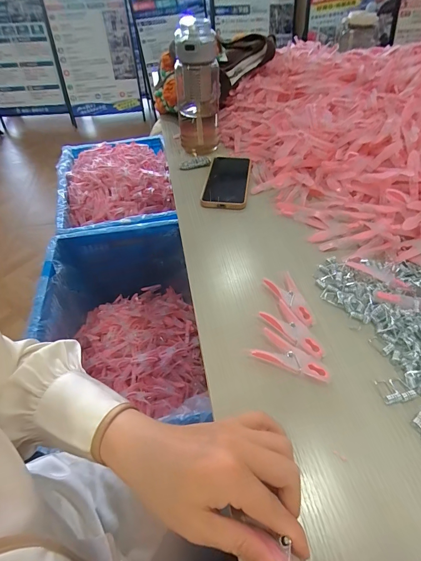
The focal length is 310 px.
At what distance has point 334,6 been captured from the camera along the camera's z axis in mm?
2119

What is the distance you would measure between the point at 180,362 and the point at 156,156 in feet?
2.993

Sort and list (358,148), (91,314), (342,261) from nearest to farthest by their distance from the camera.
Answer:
(342,261), (358,148), (91,314)

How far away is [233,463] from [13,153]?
265.8cm

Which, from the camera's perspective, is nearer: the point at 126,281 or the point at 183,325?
the point at 183,325

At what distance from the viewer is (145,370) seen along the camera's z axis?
86.4cm

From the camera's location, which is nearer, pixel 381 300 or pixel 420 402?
pixel 420 402

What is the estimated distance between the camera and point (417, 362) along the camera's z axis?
1.034 ft

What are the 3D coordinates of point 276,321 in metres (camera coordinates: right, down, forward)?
(0.073, 0.046, 0.348)

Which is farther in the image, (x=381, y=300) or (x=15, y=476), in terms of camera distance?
(x=381, y=300)

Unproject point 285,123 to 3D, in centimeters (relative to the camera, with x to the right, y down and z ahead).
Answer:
(14.1, -29.5, 58.5)

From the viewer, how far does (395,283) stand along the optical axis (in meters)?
0.380

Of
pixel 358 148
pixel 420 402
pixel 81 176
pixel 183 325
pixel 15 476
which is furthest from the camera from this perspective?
pixel 81 176

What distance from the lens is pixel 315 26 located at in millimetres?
2142

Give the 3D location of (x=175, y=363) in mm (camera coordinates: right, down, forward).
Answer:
(-97, 233, 875)

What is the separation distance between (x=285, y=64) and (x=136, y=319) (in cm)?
77.3

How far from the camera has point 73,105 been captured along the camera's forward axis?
7.533 ft

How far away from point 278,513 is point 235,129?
2.173 feet

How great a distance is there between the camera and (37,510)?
22.2 cm

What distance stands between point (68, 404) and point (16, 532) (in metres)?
0.091

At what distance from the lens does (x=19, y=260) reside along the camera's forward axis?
1.439m

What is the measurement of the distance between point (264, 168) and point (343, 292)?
1.016 ft

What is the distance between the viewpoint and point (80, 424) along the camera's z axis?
0.259 meters
